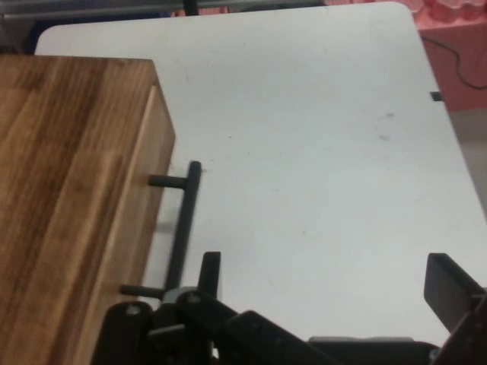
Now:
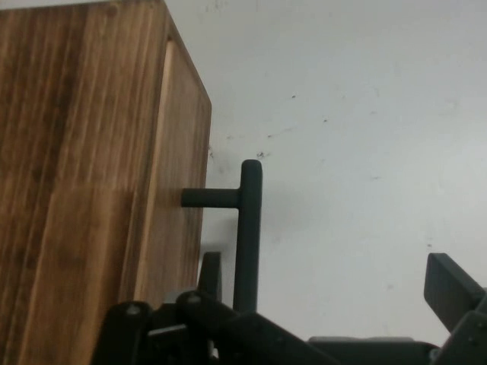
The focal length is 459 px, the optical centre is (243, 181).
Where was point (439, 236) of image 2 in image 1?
[310, 225]
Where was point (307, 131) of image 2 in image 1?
[236, 158]
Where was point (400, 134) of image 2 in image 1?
[294, 164]
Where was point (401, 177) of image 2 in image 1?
[292, 189]
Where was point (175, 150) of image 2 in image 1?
[149, 147]
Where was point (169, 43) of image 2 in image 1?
[153, 86]
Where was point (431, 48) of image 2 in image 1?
[320, 116]
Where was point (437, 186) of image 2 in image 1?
[313, 196]
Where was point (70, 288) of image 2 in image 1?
[80, 202]
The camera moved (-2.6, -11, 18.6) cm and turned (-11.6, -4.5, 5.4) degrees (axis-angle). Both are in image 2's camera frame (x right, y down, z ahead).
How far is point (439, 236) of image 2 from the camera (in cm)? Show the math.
Match in image 1: (310, 225)
Lens distortion: small
Corrected for the turn = (310, 225) rotated by (11.6, 4.5, -5.4) degrees = (347, 123)
Parallax in y = 123 − 236 = -113 px
Pixels from centre = 123 − 181 = -58 px
Depth = (focal length × move down − pixels from centre × move ahead) / parallax = (459 × (-11) − (-58) × 18.6) / (-113) = (-5049 − (-1078.8)) / (-113) = -3970.2 / (-113) = 35.1 cm
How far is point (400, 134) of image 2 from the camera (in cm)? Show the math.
Match in image 1: (294, 164)
Lens distortion: small
Corrected for the turn = (294, 164) rotated by (11.6, 4.5, -5.4) degrees = (327, 61)
Parallax in x = 327 − 400 = -73 px
Pixels from centre = 327 − 243 = 84 px
Depth = (focal length × move right − pixels from centre × move ahead) / parallax = (459 × (-2.6) − 84 × 18.6) / (-73) = (-1193.4 − 1562.4) / (-73) = -2755.8 / (-73) = 37.8 cm
